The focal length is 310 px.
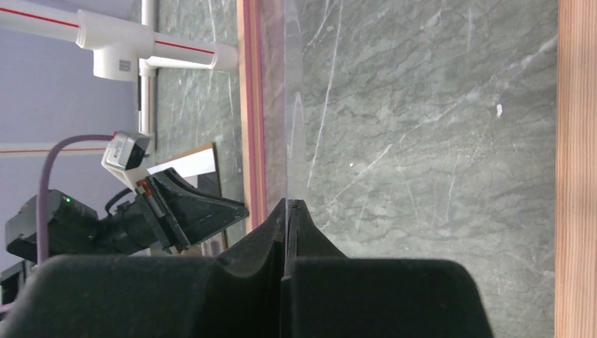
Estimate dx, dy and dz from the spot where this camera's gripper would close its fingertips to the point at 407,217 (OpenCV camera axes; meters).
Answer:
(0.092, 0.023, 0.104)

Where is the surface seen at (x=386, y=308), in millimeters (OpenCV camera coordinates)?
(8, 14, 30)

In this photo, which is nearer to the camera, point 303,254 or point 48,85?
point 303,254

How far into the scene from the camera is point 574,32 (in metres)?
0.160

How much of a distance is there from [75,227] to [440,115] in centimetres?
37.8

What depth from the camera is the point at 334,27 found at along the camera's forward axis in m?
0.298

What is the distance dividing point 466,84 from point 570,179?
88 millimetres

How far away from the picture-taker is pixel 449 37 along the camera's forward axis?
0.724ft

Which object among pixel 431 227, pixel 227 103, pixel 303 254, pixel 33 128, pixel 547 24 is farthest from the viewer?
pixel 33 128

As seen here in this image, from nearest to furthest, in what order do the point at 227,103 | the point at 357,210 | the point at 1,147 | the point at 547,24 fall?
1. the point at 547,24
2. the point at 357,210
3. the point at 227,103
4. the point at 1,147

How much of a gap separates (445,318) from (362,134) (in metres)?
0.259

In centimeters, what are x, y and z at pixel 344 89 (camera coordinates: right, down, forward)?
(3.9, -7.5, 29.3)

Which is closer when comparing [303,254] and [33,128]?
[303,254]

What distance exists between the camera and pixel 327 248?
0.085 metres

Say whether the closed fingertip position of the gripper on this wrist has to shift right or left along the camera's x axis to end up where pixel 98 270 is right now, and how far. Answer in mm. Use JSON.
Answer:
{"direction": "left", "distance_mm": 16}

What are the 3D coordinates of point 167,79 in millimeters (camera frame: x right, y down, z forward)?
(-283, -183, 628)

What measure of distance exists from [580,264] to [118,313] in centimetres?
21.5

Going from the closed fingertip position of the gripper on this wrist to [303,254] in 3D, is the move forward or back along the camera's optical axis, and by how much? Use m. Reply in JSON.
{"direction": "back", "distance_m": 0.069}

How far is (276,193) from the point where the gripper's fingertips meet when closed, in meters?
0.236

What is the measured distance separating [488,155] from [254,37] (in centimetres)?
30.3

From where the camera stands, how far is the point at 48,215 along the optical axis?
1.001ft

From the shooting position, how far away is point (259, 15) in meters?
0.384

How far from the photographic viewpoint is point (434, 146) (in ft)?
0.766

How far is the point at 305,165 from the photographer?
1.114 ft

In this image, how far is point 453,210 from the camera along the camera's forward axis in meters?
0.226

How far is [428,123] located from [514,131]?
0.058 metres
